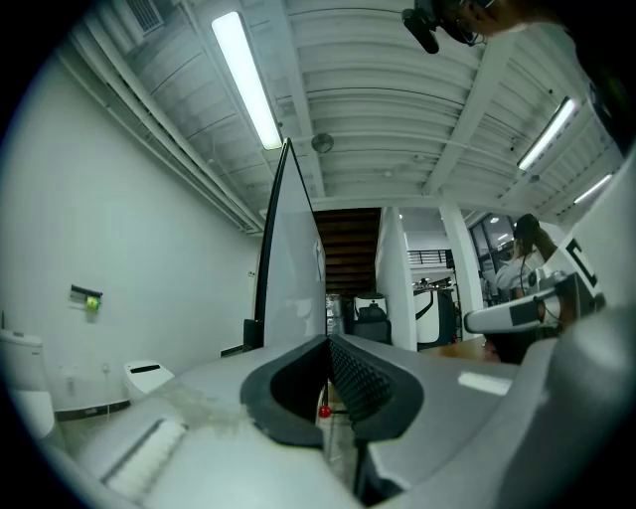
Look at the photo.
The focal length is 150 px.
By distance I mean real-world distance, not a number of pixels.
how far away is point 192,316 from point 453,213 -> Close to 404cm.
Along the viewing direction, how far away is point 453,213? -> Depth: 178cm.
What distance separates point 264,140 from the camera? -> It's roughly 113cm from the lens.
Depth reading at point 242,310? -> Estimated at 264cm.
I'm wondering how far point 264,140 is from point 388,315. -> Estimated: 305cm.
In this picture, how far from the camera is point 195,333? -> It's roughly 159cm from the lens.
